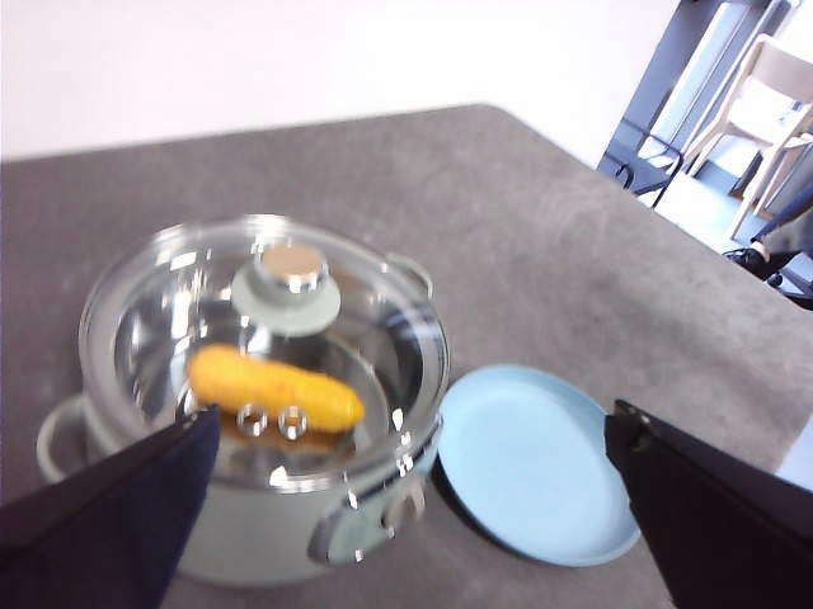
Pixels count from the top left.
**Question:** To extend this photo's scene beyond the corn, continuing away from the gripper, should I add canvas on the right or left edge?
**Answer:** Left

**Question:** If the gripper must move away from the lid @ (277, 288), should it shift right or left in this view?
**Answer:** Right

